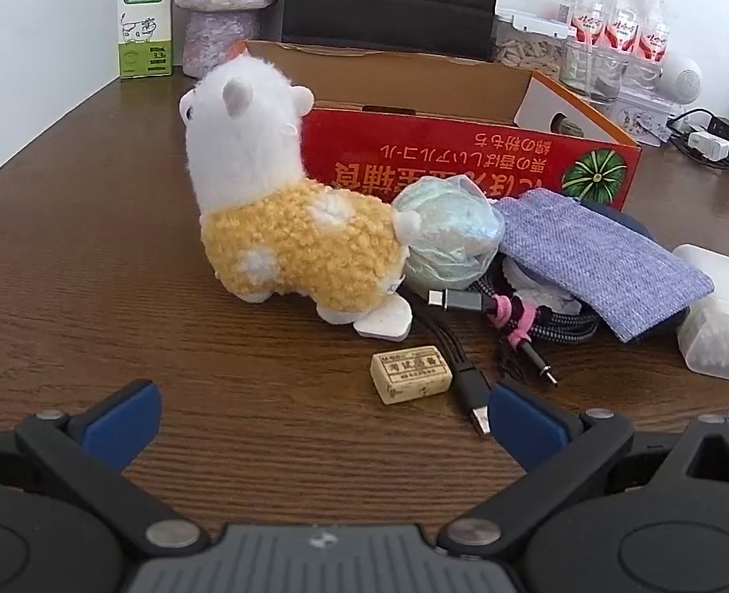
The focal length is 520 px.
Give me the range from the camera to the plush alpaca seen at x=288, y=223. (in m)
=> 0.225 m
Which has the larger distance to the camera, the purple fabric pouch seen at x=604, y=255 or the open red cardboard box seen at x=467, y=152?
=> The open red cardboard box
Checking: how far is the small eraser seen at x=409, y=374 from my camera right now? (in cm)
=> 22.0 cm
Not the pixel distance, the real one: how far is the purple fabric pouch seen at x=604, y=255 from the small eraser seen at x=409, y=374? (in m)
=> 0.126 m
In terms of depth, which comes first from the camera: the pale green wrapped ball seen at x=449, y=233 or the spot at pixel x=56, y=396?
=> The spot at pixel x=56, y=396
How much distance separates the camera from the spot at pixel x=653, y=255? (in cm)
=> 25.8 cm
